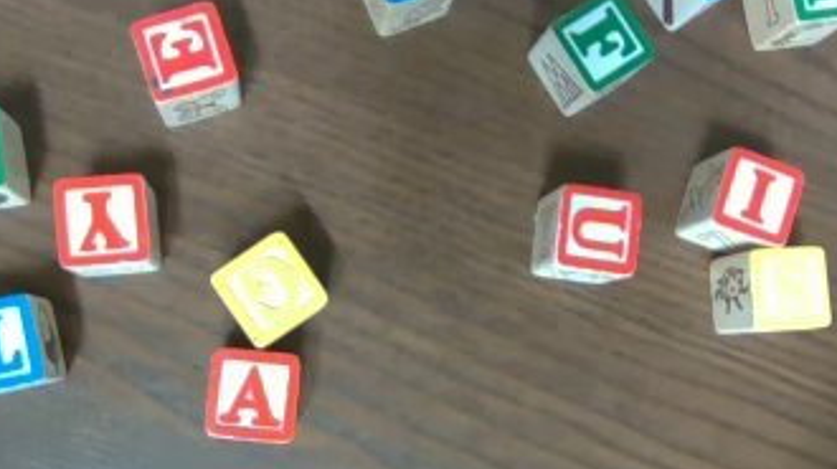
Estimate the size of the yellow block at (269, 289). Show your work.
True size: about 3.1 cm
Edges: (243, 252), (296, 326)
Size in pixels = sqrt((296 - 243)^2 + (326 - 252)^2) = 91 px
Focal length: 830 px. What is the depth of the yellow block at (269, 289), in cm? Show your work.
Depth = focal length * true size / size in pixels = 830 * 3.1 / 91 = 28.3 cm
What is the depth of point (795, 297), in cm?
30.1
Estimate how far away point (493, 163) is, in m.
0.323
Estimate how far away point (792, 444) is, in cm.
33.0
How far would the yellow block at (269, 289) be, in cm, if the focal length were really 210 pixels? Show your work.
Depth = focal length * true size / size in pixels = 210 * 3.1 / 91 = 7.2 cm
